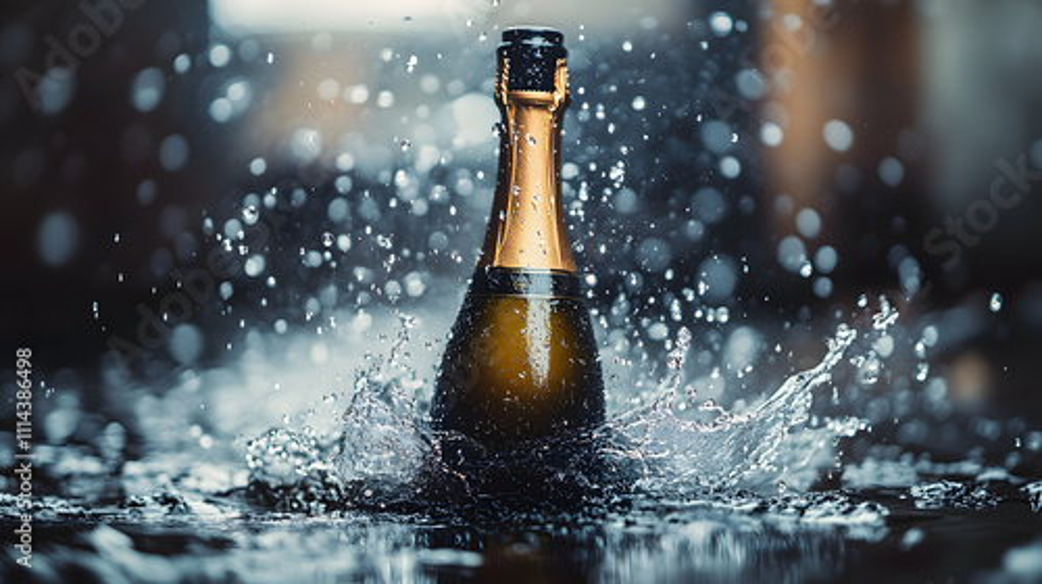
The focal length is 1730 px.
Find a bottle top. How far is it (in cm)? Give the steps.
Pixel: (532, 57)
Edge pixels: (528, 90), (536, 28)
Size in pixels = √((536 - 528)² + (90 - 28)²) = 63 px
Real size ≈ 3.2 cm
Depth = focal length · real size / size in pixels = 1730 · 3.2 / 63 = 87.9 cm
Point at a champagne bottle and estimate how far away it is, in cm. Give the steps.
Pixel: (524, 276)
Edge pixels: (515, 443), (536, 30)
Size in pixels = √((536 - 515)² + (443 - 30)²) = 414 px
Real size ≈ 21.6 cm
Depth = focal length · real size / size in pixels = 1730 · 21.6 / 414 = 90.3 cm
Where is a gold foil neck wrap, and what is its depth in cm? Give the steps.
Pixel: (530, 180)
Edge pixels: (526, 268), (559, 59)
Size in pixels = √((559 - 526)² + (268 - 59)²) = 212 px
Real size ≈ 10.9 cm
Depth = focal length · real size / size in pixels = 1730 · 10.9 / 212 = 88.9 cm
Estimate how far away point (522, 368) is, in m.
0.91
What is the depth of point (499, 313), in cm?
91.1
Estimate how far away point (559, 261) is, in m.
0.91
